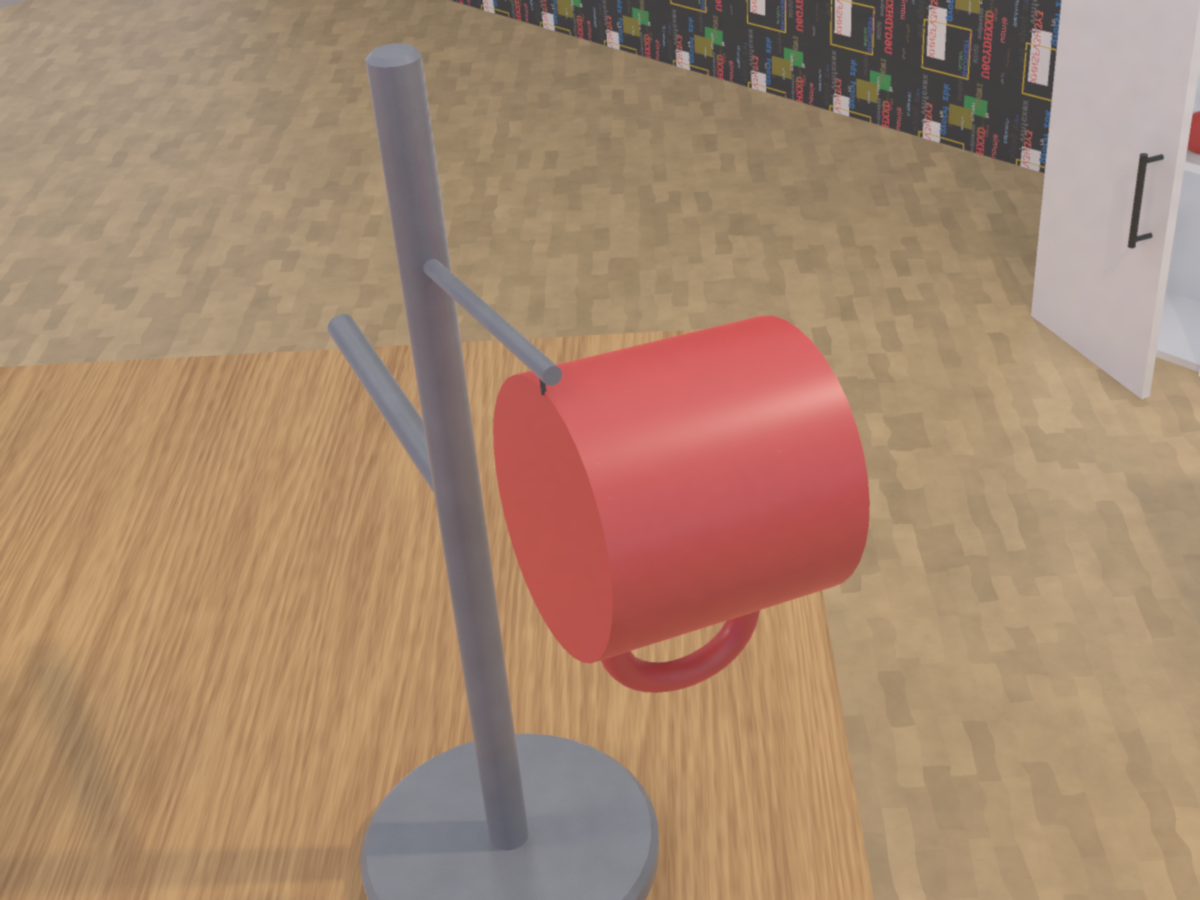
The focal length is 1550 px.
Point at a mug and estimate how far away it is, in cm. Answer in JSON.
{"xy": [680, 493], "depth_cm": 41.8}
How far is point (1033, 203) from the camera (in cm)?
280.3
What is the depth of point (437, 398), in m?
0.52
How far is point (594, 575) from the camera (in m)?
0.42
